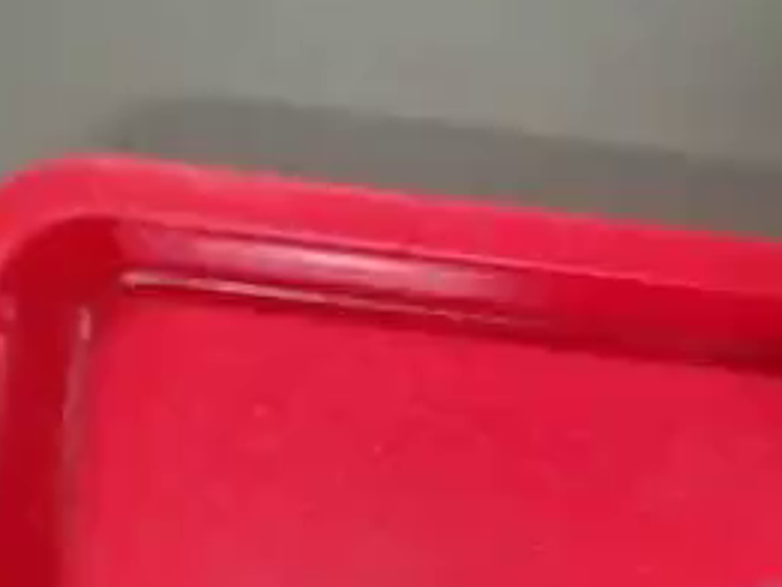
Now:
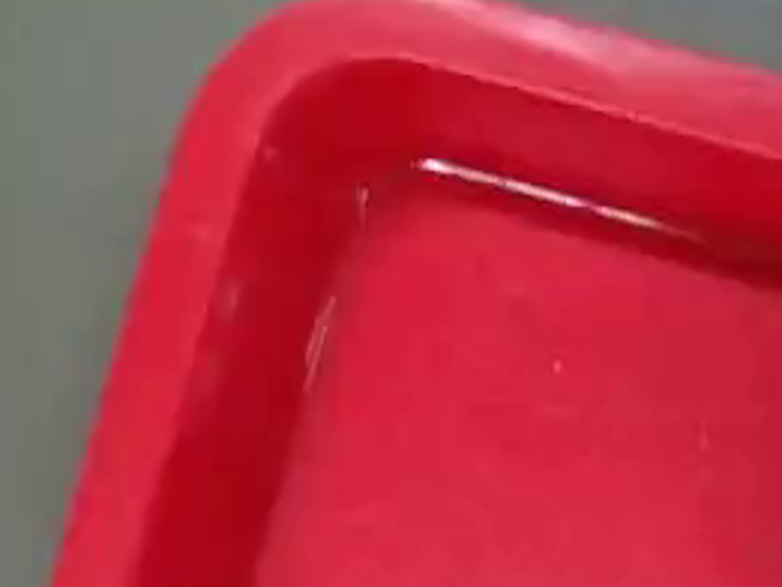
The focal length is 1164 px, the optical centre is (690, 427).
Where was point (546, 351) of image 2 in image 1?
[253, 407]
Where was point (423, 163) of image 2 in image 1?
[131, 280]
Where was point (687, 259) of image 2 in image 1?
[347, 322]
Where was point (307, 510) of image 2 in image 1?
[87, 557]
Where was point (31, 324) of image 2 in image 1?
out of view
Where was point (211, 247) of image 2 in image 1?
out of view
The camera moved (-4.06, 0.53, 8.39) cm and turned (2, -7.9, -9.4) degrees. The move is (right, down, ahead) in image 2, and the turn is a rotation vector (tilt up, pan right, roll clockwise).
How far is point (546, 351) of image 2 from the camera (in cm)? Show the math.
Same point in image 1: (253, 407)
Lens distortion: small
With the camera's turn undone = (253, 407) rotated by (-2, 7.9, 9.4) degrees = (433, 392)
Disparity in x = 433 - 546 = -113 px
Pixels from centre = 433 - 690 = -257 px
Depth = (focal length × move right - pixels from centre × move ahead) / disparity = (1164 × (-4.06) - (-257) × 8.39) / (-113) = (-4725.84 - (-2156.23)) / (-113) = -2569.61 / (-113) = 22.7 cm
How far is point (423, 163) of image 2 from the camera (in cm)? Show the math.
Same point in image 1: (131, 280)
Lens distortion: small
With the camera's turn undone = (131, 280) rotated by (-2, 7.9, 9.4) degrees = (345, 256)
Disparity in y = 256 - 163 = 93 px
Pixels from centre = 256 - 427 = -171 px
Depth = (focal length × move down - pixels from centre × move ahead) / disparity = (1164 × 0.53 - (-171) × 8.39) / 93 = (616.92 - (-1434.69)) / 93 = 2051.61 / 93 = 22.1 cm
